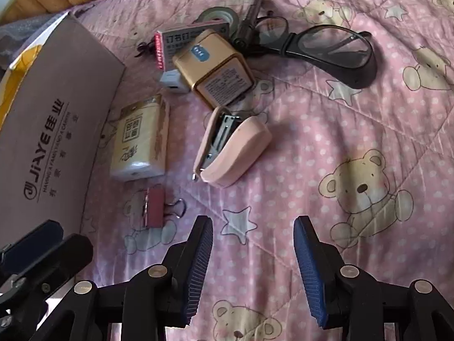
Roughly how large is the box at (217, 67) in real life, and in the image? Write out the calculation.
True size ≈ 4.5 cm
Opposite edges: (191, 89), (237, 51)
Apparent size = √((237 - 191)² + (89 - 51)²) = 60 px
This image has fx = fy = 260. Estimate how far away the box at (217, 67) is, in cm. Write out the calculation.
Distance = focal length × true size / apparent size = 260 × 4.5 / 60 = 19.5 cm
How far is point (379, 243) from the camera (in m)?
0.140
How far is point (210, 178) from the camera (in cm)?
17.7
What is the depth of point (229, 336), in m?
0.146
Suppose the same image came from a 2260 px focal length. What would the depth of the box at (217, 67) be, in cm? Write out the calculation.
Distance = focal length × true size / apparent size = 2260 × 4.5 / 60 = 169.5 cm
